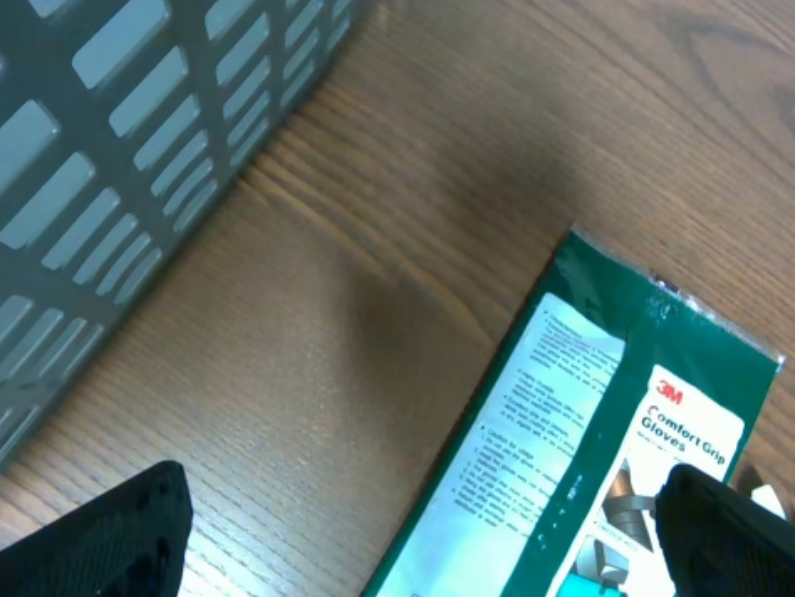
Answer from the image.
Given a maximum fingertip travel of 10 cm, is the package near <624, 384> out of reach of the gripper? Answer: yes
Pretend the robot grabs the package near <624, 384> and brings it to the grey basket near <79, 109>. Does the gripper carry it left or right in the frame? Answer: left
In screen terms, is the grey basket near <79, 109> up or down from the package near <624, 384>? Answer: up
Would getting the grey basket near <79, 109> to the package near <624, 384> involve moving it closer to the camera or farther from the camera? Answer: farther
